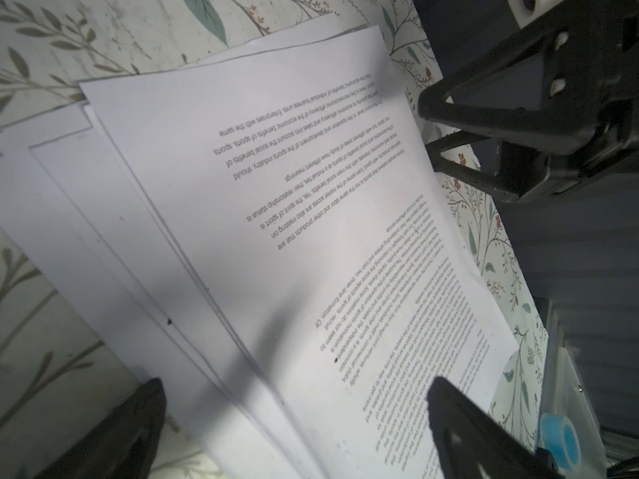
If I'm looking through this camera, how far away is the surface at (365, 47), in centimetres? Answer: 21.5 cm from the camera.
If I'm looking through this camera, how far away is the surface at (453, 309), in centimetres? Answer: 23.4 cm from the camera.
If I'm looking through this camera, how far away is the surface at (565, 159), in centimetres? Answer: 17.2 cm from the camera.
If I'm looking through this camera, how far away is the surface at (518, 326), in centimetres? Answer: 33.9 cm from the camera.
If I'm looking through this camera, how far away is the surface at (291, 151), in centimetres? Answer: 14.9 cm from the camera.
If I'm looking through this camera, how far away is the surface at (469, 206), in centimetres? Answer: 30.1 cm from the camera.
